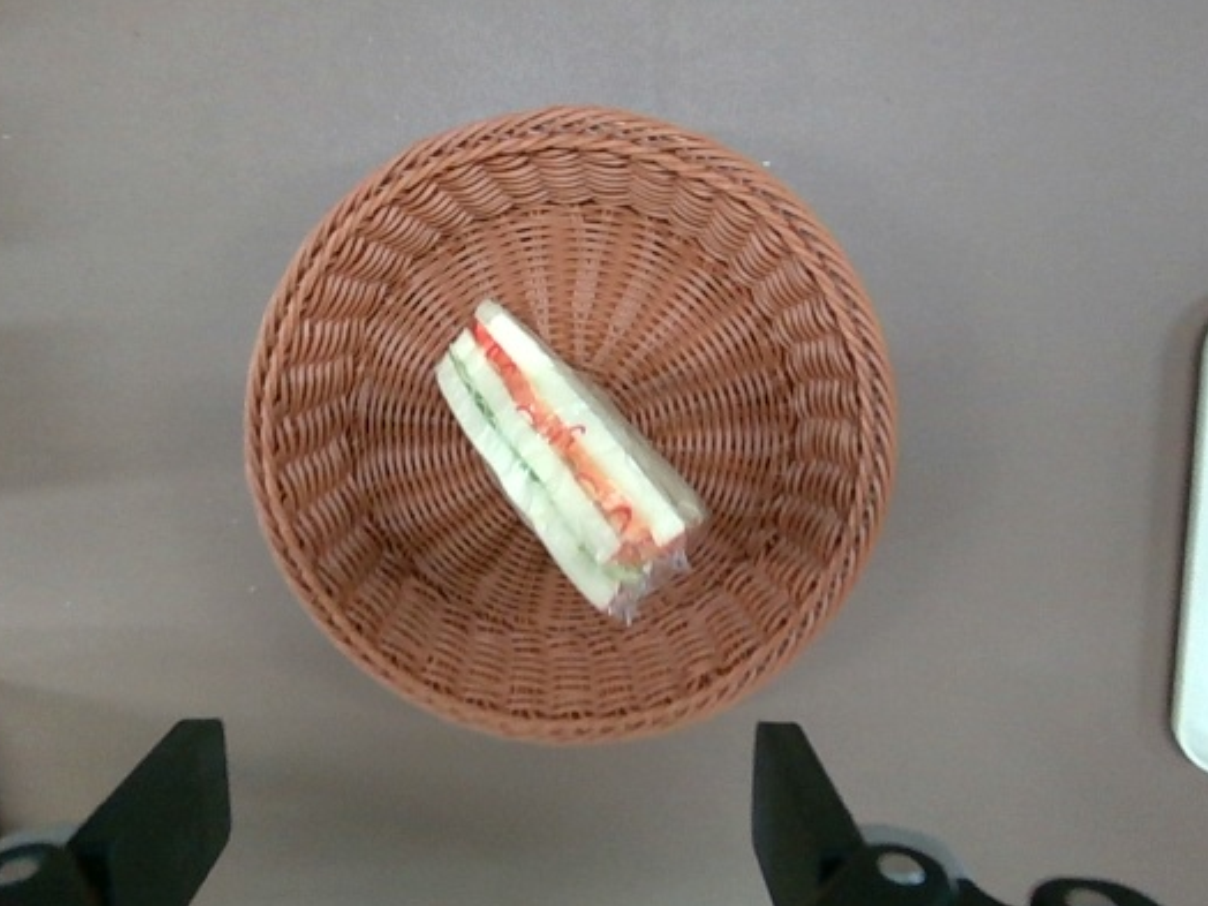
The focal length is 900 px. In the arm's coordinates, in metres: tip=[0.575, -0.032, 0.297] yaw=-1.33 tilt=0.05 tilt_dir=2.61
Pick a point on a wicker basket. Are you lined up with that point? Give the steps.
Wicker basket: at (658, 257)
Going straight down, the gripper lands at: (549, 479)
Gap right in the image ≈ 0.048 m
Gap up in the image ≈ 0.086 m
Image right, in the arm's axes = (cos(yaw), sin(yaw)) = (cos(-1.33), sin(-1.33)) = (0.238, -0.971)
Image up, in the arm's axes = (-sin(yaw), cos(yaw)) = (0.971, 0.238)
Move = gap right × image right + gap up × image up = 0.048 × (0.238, -0.971) + 0.086 × (0.971, 0.238) = (0.095, -0.026) m
Target = tip + move = (0.575, -0.032) + (0.095, -0.026) = (0.670, -0.058) m
Distance to move = √(0.095² + (-0.026)²) = 0.098 m
Lined up (within 0.02 m)? 0.098 ≥ 0.02, so no
